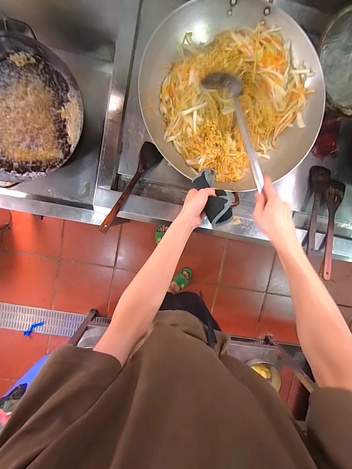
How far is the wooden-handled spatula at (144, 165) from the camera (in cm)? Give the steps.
Endpoints: (151, 142), (104, 233)
Physical span ~ 33.2 cm
Apparent span = sqrt((151 - 104)**2 + (233 - 142)**2) = 102 px
Focal length ~ 190 px
Depth = focal length * physical span / apparent span = 190 * 33.2 / 102 = 61.8 cm
